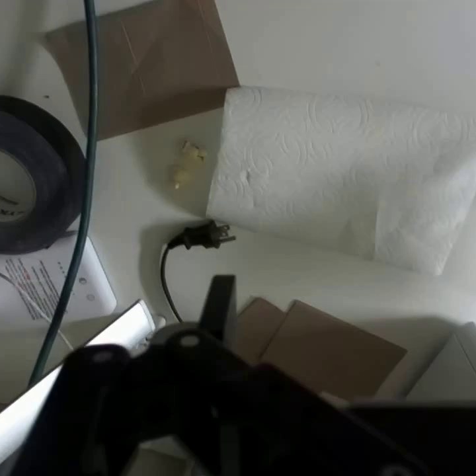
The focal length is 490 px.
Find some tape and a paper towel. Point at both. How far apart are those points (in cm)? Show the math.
Tape: pixel (18, 141), depth ≈ 45.5 cm
Paper towel: pixel (350, 172), depth ≈ 49.1 cm
Offset in the image plane ≈ 31.8 cm
Depth offset = 49.1 - 45.5 = 3.6 cm
Distance = sqrt(offset in the image plane^2 + depth offset^2) = sqrt(31.8^2 + 3.6^2) = 32.0 cm
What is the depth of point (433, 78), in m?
0.469
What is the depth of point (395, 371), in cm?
62.7
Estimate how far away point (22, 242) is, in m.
0.497
